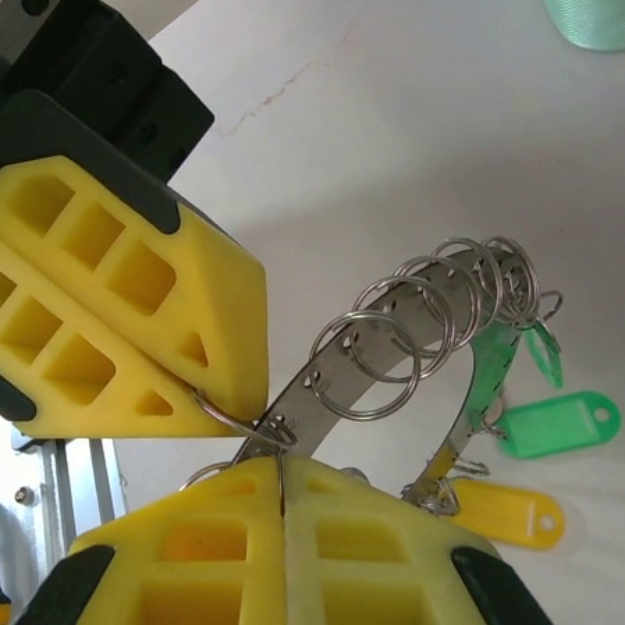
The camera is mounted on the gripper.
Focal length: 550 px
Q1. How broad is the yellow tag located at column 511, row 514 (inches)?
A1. 0.9 inches

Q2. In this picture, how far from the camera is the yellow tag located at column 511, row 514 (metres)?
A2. 0.221 metres

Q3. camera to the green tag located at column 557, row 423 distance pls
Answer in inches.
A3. 8.9 inches

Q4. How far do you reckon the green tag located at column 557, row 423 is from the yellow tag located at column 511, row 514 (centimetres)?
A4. 4.2 centimetres

